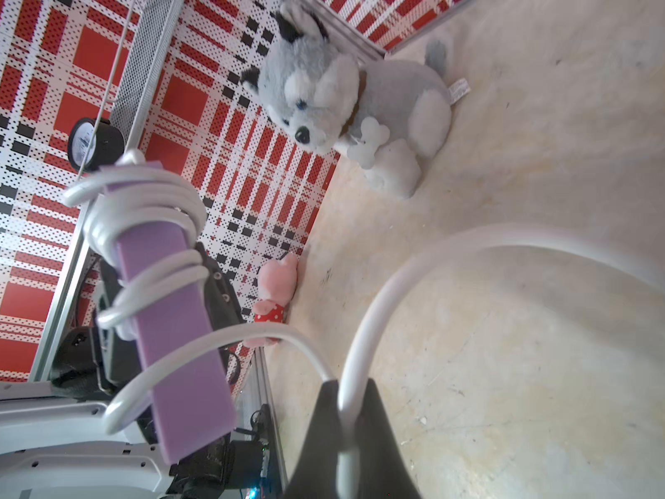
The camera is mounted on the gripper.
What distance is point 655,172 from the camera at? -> Around 16.1 cm.
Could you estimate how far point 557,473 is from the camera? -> Around 16.3 cm.
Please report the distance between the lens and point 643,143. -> Around 17.1 cm.
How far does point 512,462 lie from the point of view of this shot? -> Around 18.5 cm.
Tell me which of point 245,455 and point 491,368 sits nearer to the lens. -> Point 491,368.
